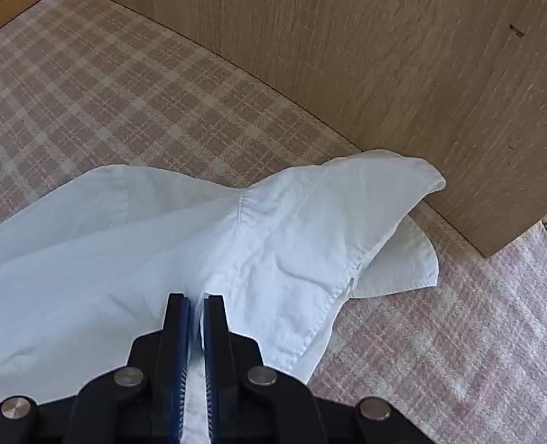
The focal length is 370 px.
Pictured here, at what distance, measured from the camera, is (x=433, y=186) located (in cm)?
19.1

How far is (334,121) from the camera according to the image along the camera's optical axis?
10.53 inches

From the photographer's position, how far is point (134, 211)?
0.232 meters

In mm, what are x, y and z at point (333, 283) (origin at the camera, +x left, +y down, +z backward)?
(-30, 30, -175)

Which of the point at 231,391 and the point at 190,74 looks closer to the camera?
the point at 231,391

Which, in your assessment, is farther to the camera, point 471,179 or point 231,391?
point 471,179

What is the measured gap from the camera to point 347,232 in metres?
0.181

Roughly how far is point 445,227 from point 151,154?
243mm

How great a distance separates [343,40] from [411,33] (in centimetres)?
4.8

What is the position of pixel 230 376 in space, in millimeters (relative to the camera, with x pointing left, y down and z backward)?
(9, 36, -81)

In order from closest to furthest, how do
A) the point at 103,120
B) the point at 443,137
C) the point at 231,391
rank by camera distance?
the point at 231,391 → the point at 443,137 → the point at 103,120

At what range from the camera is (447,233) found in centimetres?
26.8

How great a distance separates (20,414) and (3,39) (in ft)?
1.601

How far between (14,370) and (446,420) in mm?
289

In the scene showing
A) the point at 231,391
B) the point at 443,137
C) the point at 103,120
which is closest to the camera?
the point at 231,391

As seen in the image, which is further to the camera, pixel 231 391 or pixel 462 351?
pixel 462 351

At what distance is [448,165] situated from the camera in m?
0.224

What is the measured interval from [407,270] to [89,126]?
28.7cm

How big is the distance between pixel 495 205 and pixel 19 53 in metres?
0.500

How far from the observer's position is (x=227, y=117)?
297mm

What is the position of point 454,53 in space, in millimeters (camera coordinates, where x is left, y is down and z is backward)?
(-103, -87, -167)

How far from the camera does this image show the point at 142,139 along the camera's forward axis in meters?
0.286

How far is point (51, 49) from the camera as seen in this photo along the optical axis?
326mm
